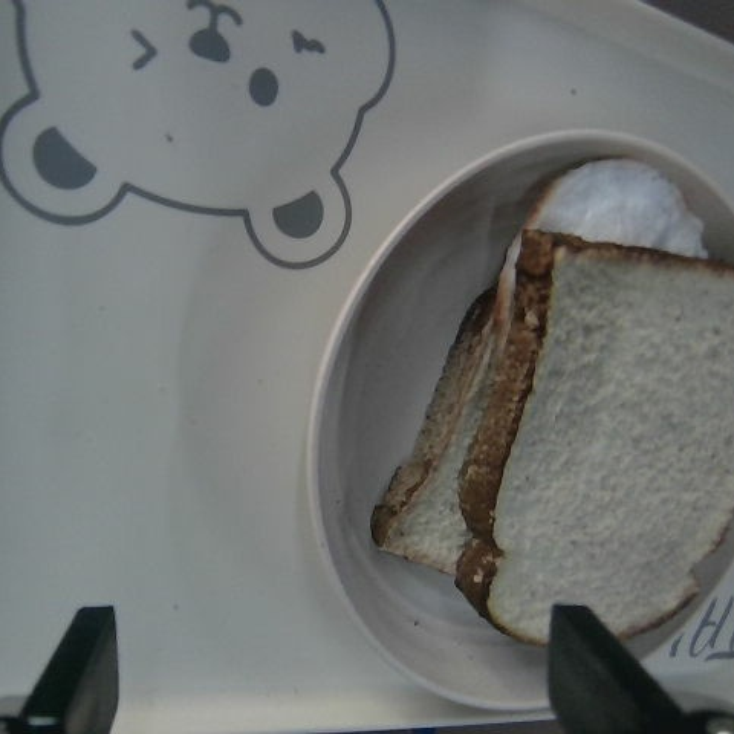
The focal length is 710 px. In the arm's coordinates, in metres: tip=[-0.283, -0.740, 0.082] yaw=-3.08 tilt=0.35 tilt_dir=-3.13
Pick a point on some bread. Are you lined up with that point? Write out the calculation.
Bread: pixel (612, 451)
Going straight down, the gripper lands at: (234, 521)
Error right in the image ≈ 0.111 m
Error up in the image ≈ 0.022 m
Image right, in the arm's axes = (cos(yaw), sin(yaw)) = (cos(-3.08), sin(-3.08)) = (-0.998, -0.062)
Image up, in the arm's axes = (-sin(yaw), cos(yaw)) = (0.062, -0.998)
Move = error right * image right + error up * image up = 0.111 * (-0.998, -0.062) + 0.022 * (0.062, -0.998) = (-0.109, -0.029) m
Target = tip + move = (-0.283, -0.740) + (-0.109, -0.029) = (-0.392, -0.769) m
Length of the move = sqrt((-0.109)^2 + (-0.029)^2) = 0.113 m
Lined up (within 0.02 m)? 0.113 >= 0.02, so no
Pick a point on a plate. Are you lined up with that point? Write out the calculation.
Plate: pixel (401, 314)
Going straight down, the gripper lands at: (234, 521)
Error right in the image ≈ 0.054 m
Error up in the image ≈ 0.066 m
Image right, in the arm's axes = (cos(yaw), sin(yaw)) = (cos(-3.08), sin(-3.08)) = (-0.998, -0.062)
Image up, in the arm's axes = (-sin(yaw), cos(yaw)) = (0.062, -0.998)
Move = error right * image right + error up * image up = 0.054 * (-0.998, -0.062) + 0.066 * (0.062, -0.998) = (-0.050, -0.069) m
Target = tip + move = (-0.283, -0.740) + (-0.050, -0.069) = (-0.333, -0.809) m
Length of the move = sqrt((-0.050)^2 + (-0.069)^2) = 0.085 m
Lined up (within 0.02 m)? 0.085 >= 0.02, so no
